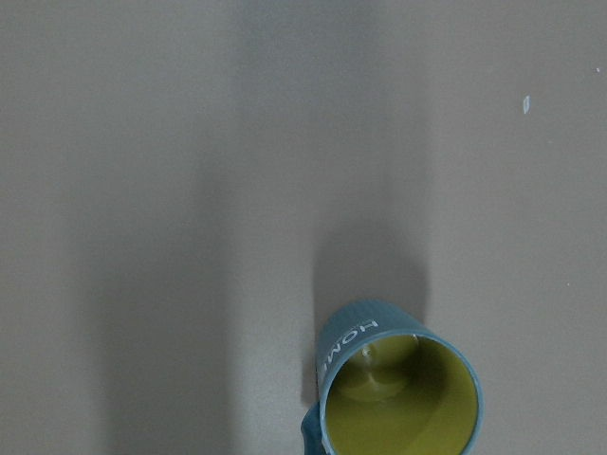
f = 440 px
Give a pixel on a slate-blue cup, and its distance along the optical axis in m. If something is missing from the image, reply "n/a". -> (397, 388), 0.317 meters
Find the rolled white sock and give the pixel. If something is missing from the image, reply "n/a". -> n/a
